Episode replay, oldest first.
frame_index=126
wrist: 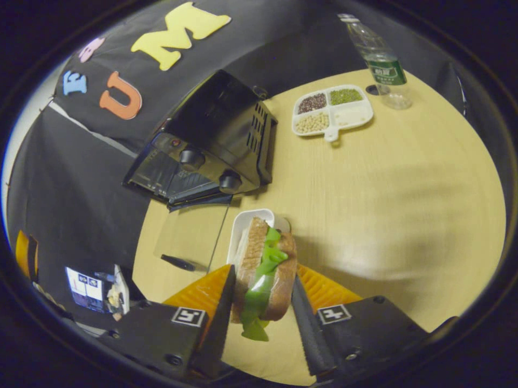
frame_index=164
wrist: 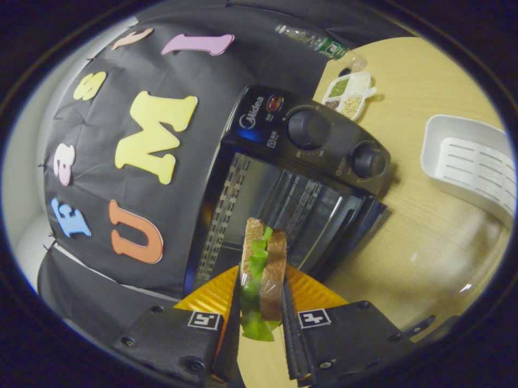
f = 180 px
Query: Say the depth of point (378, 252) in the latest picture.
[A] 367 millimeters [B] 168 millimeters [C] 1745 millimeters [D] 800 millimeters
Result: B
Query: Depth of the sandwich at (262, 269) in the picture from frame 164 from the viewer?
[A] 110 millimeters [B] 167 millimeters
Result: A
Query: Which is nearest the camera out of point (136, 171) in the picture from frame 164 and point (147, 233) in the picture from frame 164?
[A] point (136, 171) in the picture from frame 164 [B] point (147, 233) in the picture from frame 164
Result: A
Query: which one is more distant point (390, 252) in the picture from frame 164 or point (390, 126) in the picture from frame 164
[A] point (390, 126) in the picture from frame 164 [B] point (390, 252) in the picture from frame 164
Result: A
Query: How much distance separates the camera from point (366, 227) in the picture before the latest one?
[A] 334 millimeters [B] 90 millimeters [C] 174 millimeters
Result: C
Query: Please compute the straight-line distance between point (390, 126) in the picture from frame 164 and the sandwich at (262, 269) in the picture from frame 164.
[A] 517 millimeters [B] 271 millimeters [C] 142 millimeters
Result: B
